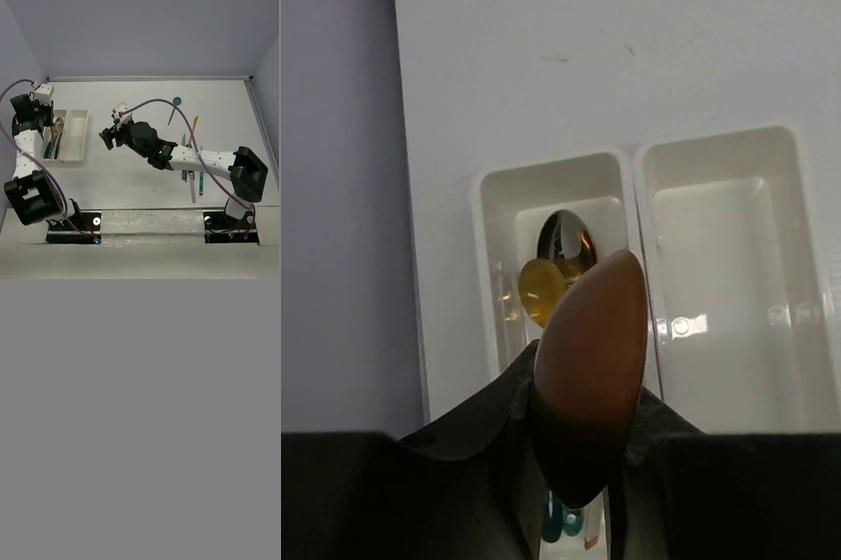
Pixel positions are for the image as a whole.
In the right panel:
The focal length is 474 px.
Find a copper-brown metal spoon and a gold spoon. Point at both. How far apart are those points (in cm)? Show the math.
Copper-brown metal spoon: pixel (591, 339), depth ≈ 9.1 cm
Gold spoon: pixel (541, 291), depth ≈ 31.2 cm
Offset in the image plane ≈ 3.7 cm
Depth offset = 31.2 - 9.1 = 22.1 cm
Total distance = sqrt(offset in the image plane^2 + depth offset^2) = sqrt(3.7^2 + 22.1^2) = 22.4 cm
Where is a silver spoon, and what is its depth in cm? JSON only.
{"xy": [564, 235], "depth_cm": 30.5}
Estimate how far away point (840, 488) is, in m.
0.031
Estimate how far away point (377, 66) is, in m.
0.382
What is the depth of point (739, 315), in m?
0.311
